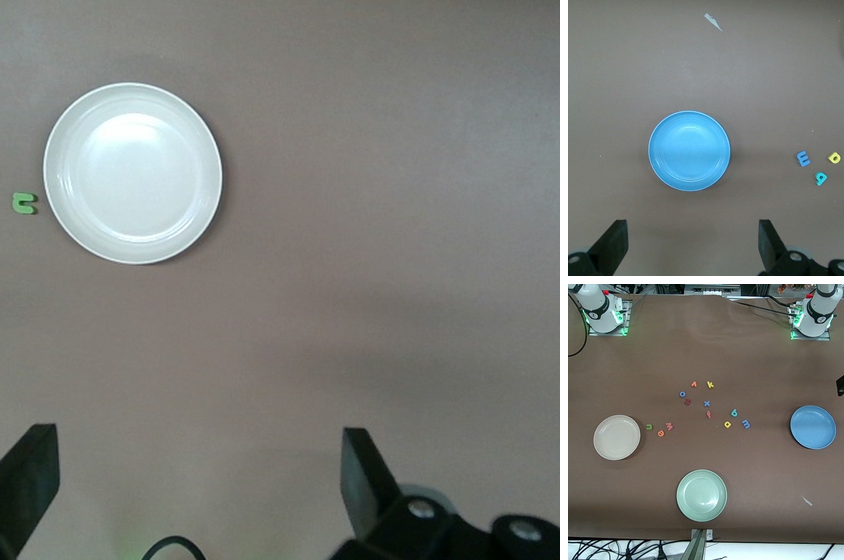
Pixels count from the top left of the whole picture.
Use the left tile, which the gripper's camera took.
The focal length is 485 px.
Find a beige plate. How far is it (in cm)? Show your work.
Position in the image: (132, 172)
Edge pixels: (132, 83), (132, 264)
Span in the image = 264 - 83 = 181 px
Physical span ~ 20.0 cm
Distance from the camera = focal length * physical span / span in the image = 485 * 20.0 / 181 = 53.6 cm
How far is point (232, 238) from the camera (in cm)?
57.4
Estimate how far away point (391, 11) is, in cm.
52.2
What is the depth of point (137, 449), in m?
0.632
